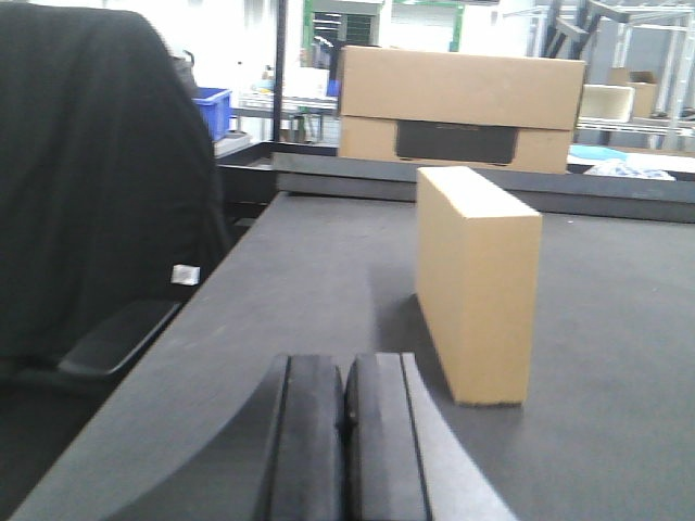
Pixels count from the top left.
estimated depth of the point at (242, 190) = 157.2 centimetres
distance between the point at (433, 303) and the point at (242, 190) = 114.1 centimetres
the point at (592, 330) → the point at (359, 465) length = 55.3 centimetres
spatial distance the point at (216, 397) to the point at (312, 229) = 48.7 centimetres
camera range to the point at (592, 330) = 56.1 centimetres
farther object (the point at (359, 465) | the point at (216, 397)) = the point at (216, 397)
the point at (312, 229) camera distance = 87.5 centimetres
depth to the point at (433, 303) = 51.2 centimetres
